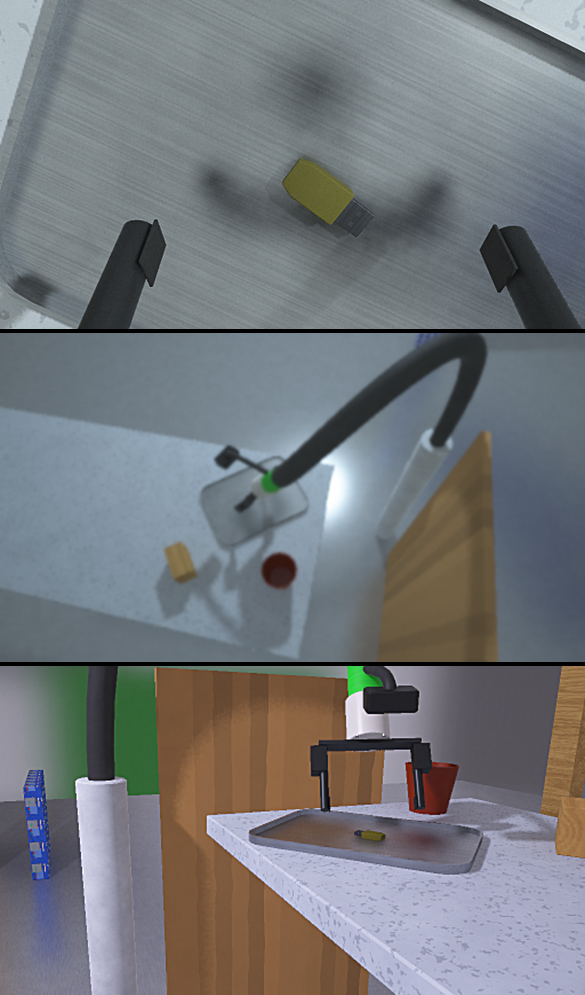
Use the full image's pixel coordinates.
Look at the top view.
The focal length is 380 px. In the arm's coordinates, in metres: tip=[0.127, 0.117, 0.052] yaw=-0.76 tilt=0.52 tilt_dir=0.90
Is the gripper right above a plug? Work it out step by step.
Plug: pixel (327, 196)
Going straight down, the gripper lands at: (322, 208)
Gap right in the image ≈ 0.002 m
Gap up in the image ≈ 0.005 m
Image right, in the arm's axes = (cos(yaw), sin(yaw)) = (cos(-0.76), sin(-0.76)) = (0.725, -0.689)
Image up, in the arm's axes = (-sin(yaw), cos(yaw)) = (0.689, 0.725)
Move = gap right × image right + gap up × image up = 0.002 × (0.725, -0.689) + 0.005 × (0.689, 0.725) = (0.005, 0.002) m
New position = tip + move = (0.127, 0.117) + (0.005, 0.002) = (0.132, 0.119) m
Length of the move = √(0.005² + 0.002²) = 0.005 m
Lined up (within 0.02 m)? 0.005 < 0.02, so yes
